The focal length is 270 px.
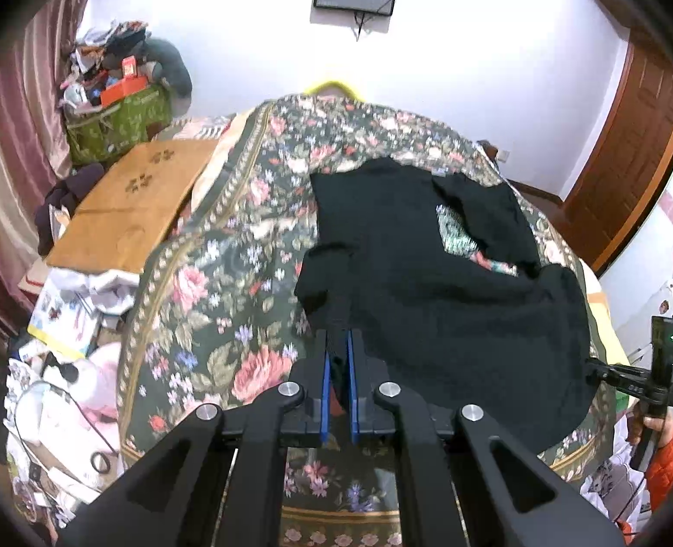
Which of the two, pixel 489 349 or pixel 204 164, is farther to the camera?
pixel 204 164

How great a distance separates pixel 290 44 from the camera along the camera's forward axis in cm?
99.7

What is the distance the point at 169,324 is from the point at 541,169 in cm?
246.6

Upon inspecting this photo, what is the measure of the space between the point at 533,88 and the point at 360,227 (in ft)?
6.242

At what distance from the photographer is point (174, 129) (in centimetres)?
74.6

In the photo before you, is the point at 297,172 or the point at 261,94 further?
the point at 261,94

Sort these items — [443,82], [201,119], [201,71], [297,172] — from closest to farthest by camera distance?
[297,172] → [201,119] → [201,71] → [443,82]

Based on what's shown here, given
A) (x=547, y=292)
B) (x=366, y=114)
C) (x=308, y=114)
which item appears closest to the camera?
(x=547, y=292)

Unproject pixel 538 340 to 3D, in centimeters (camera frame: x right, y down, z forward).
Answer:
(20.1, 6.8, 20.4)

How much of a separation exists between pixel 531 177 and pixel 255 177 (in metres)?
2.198

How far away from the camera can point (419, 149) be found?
66.4 centimetres

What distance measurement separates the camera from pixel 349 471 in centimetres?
14.2

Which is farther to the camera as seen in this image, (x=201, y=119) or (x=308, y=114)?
(x=201, y=119)

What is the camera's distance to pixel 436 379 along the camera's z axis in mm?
177

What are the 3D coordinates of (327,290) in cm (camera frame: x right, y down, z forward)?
(-0.7, 1.4, 22.2)

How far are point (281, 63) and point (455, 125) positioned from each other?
1.123 meters

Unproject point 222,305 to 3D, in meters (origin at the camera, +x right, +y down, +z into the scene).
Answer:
(-0.130, 0.036, 0.283)

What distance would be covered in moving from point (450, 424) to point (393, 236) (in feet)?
0.782

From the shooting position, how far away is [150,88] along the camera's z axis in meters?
0.879

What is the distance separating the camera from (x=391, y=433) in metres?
0.063

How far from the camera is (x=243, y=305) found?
0.938 ft

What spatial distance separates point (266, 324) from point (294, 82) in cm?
145.6

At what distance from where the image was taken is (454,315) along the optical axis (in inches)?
8.59
